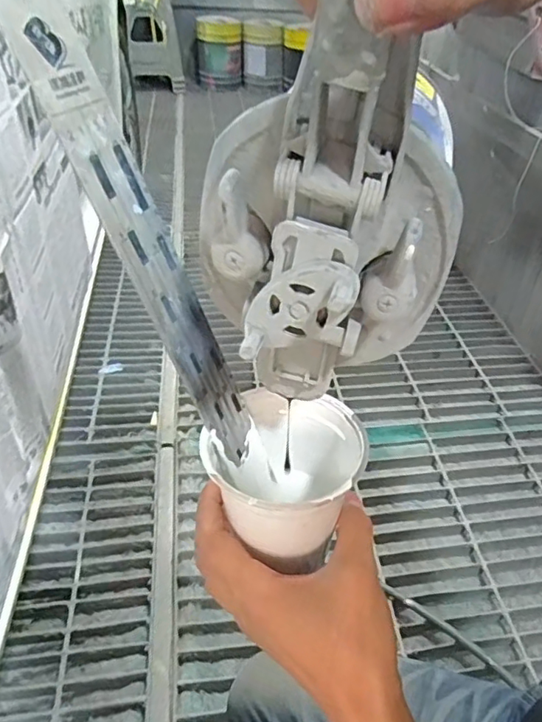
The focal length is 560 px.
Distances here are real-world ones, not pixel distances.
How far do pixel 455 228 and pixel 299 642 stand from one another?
20.6 centimetres

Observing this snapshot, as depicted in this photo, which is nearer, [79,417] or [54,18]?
[54,18]

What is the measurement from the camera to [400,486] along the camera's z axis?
1.053 metres

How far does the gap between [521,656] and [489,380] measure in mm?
675

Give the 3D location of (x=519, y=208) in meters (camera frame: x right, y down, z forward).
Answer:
(0.613, -0.373, 1.379)

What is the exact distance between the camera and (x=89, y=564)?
0.920 m

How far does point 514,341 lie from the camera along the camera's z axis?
1.417 metres

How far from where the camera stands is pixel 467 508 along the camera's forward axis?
1.006m

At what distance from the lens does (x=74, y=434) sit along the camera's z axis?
1138 mm

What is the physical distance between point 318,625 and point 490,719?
1.094ft

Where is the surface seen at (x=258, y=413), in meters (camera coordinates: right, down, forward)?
(-0.007, 0.031, 0.324)

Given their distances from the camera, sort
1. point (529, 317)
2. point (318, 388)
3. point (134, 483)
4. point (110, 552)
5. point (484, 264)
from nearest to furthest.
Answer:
point (318, 388)
point (110, 552)
point (134, 483)
point (529, 317)
point (484, 264)

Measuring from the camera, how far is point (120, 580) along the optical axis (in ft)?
2.931

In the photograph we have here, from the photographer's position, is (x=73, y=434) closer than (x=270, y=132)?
No

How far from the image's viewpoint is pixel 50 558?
0.923 metres

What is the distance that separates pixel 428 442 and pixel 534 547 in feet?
0.956

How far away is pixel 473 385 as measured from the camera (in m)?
1.294

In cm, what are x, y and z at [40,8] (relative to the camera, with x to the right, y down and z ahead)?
(-8.3, -12.7, 22.7)

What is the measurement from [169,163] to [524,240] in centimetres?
154.4

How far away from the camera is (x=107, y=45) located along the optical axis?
74.65 inches

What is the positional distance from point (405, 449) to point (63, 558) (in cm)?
66.9

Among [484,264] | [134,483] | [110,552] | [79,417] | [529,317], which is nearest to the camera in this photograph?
[110,552]

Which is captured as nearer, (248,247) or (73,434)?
(248,247)
